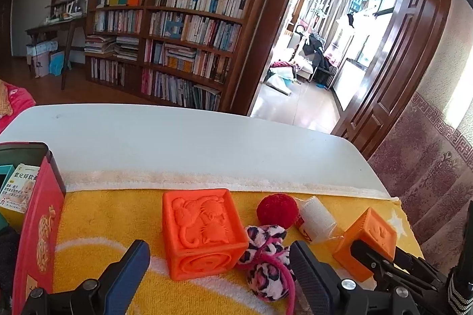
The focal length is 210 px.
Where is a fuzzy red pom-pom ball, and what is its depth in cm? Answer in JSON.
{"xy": [276, 209], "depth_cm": 19.4}
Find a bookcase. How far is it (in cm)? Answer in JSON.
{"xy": [181, 50], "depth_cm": 129.4}
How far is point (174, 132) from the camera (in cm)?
29.8
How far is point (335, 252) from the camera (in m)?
0.20
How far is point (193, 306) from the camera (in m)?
0.14
